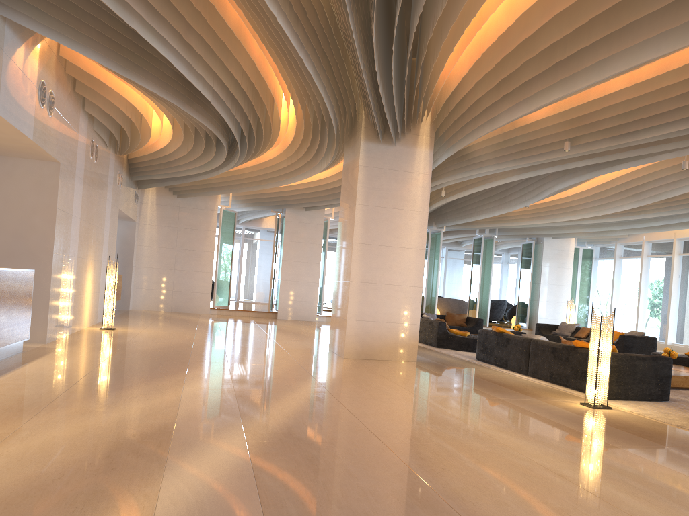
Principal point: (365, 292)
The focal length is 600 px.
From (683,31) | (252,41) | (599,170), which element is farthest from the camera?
(599,170)

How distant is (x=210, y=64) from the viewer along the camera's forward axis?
718cm

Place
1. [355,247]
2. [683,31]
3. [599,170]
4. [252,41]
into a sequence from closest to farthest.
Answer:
1. [683,31]
2. [252,41]
3. [355,247]
4. [599,170]

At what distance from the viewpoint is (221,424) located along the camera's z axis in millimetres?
4599

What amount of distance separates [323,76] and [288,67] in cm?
46

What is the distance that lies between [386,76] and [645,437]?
17.1 ft

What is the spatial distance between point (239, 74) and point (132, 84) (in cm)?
212

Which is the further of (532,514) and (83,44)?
(83,44)

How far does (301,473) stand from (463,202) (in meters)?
14.9

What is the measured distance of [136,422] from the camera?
4.46 metres

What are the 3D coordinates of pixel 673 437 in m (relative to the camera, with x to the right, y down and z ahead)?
(2.81, 1.33, 5.44)

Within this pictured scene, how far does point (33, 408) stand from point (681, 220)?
50.1 ft

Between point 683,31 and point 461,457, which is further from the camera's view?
point 683,31

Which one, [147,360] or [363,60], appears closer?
[363,60]

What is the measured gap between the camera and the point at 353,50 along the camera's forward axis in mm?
6422

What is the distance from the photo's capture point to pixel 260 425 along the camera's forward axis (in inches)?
183

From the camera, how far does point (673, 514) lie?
333cm

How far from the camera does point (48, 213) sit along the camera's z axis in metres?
8.49

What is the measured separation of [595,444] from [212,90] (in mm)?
6510

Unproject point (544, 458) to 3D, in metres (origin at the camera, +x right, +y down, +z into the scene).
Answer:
(1.30, 1.21, 4.34)

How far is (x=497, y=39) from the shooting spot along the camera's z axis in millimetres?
6854

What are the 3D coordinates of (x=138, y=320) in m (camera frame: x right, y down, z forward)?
(-5.30, 0.67, 13.95)

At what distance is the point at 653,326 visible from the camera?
63.7 feet
